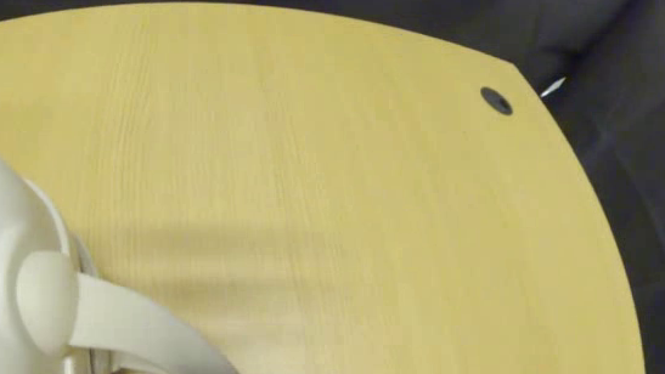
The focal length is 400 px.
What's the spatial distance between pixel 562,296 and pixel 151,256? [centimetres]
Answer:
45.5
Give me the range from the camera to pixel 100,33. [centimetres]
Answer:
40.6
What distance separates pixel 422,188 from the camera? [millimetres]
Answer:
414
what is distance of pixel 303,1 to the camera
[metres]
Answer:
0.686
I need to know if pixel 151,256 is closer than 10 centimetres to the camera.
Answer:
no
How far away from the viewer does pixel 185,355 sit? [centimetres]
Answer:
9.8
